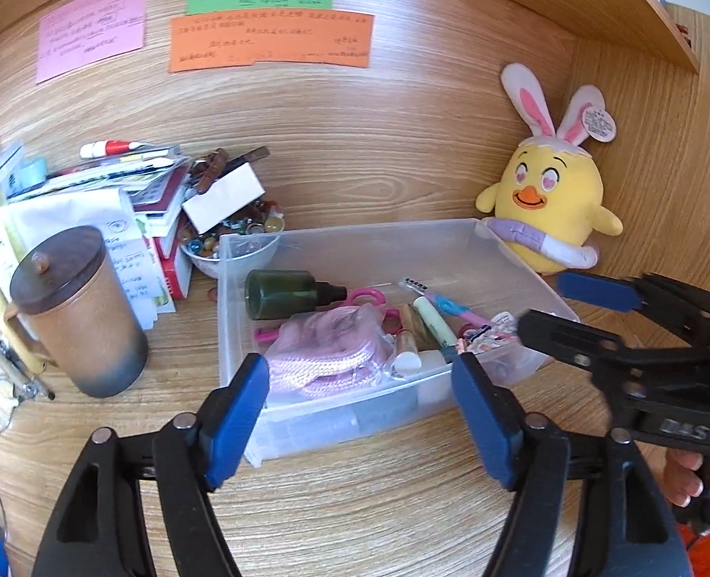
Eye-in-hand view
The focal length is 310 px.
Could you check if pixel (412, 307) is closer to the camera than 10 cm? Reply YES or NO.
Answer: NO.
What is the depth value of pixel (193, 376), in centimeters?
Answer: Approximately 22 cm.
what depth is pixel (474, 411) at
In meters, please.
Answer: Approximately 0.09 m.
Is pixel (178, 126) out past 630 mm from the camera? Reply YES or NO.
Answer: NO.
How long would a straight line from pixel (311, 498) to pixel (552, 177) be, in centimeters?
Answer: Approximately 39 cm.
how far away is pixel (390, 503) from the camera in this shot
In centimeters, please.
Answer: Approximately 17 cm.
